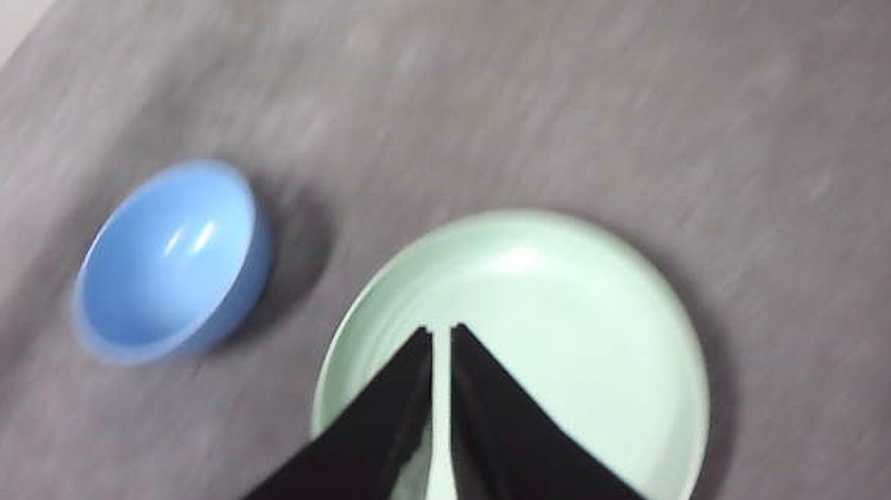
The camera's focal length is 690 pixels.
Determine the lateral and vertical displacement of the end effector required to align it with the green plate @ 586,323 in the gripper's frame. Right by 7.7 centimeters, then down by 12.9 centimeters.
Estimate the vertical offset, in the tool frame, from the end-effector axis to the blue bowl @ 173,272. Down by 16.7 centimeters.
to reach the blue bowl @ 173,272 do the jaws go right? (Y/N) N.
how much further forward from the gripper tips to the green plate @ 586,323 Approx. 20.9 centimeters.
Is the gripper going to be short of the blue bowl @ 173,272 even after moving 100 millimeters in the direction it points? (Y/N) Y.
